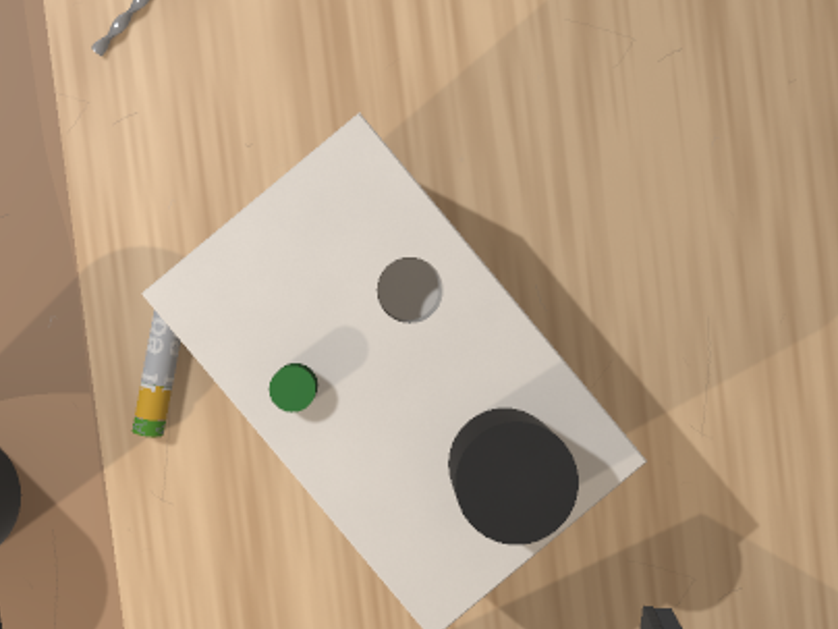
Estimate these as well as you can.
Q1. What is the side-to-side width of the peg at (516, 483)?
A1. Roughly 3 centimetres

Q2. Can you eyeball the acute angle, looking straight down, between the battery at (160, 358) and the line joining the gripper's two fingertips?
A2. Roughly 80 degrees

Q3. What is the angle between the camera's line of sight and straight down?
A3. Roughly 4 degrees

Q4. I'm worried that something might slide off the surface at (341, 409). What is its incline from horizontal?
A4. Roughly 0 degrees

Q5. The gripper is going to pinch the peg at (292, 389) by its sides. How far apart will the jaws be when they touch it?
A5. Roughly 1 centimetre

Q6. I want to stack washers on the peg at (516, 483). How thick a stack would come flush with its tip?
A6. Roughly 2 centimetres

